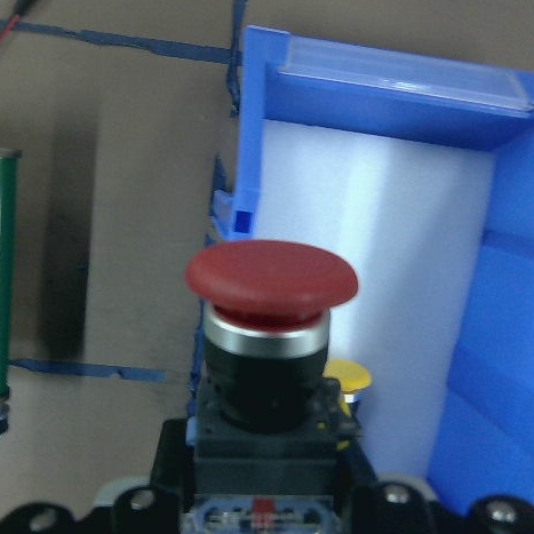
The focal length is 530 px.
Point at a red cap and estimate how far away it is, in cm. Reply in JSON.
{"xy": [275, 285], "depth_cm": 12.3}
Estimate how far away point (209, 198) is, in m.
0.386
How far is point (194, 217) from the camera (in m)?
0.388
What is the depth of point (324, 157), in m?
0.357
